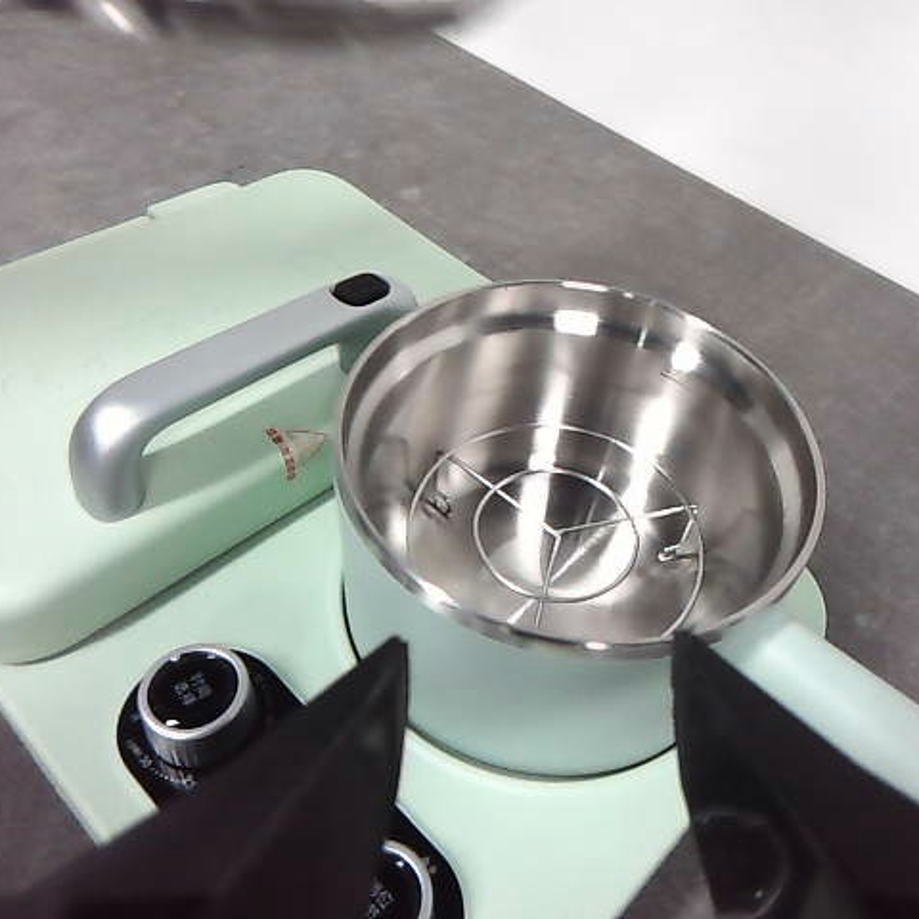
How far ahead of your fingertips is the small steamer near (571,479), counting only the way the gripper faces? 8.1 inches along the approach axis.
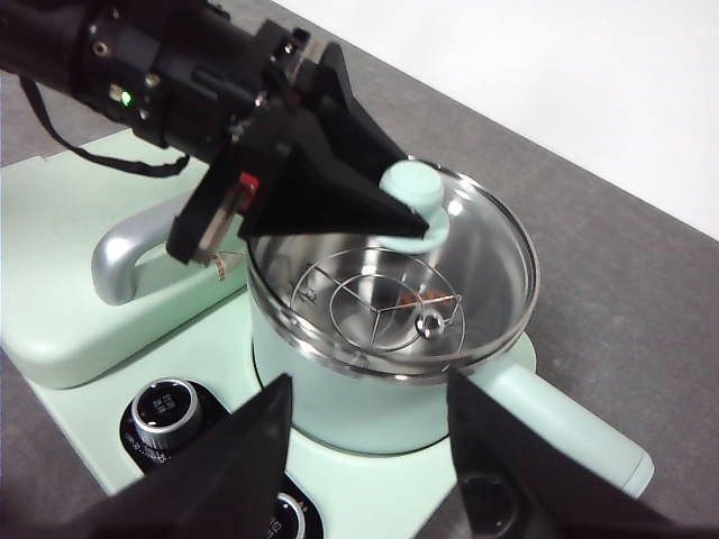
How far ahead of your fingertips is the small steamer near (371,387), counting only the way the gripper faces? 3.5 inches along the approach axis.
